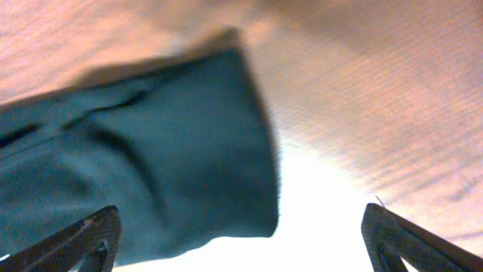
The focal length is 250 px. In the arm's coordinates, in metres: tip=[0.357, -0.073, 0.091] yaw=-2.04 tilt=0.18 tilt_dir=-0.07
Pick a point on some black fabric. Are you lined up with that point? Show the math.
Black fabric: pixel (148, 143)
Spot straight below the gripper: (248, 145)
Offset right in the image ≈ -0.082 m
Offset up in the image ≈ -0.001 m
Image right, in the arm's axes = (cos(yaw), sin(yaw)) = (cos(-2.04), sin(-2.04)) = (-0.452, -0.892)
Image up, in the arm's axes = (-sin(yaw), cos(yaw)) = (0.892, -0.452)
Move = offset right * image right + offset up * image up = -0.082 * (-0.452, -0.892) + (-0.001) * (0.892, -0.452) = (0.036, 0.074) m
Target = tip + move = (0.357, -0.073) + (0.036, 0.074) = (0.393, 0.001) m
Length of the move = sqrt(0.036^2 + 0.074^2) = 0.082 m
Lined up (within 0.02 m)? 0.082 >= 0.02, so no
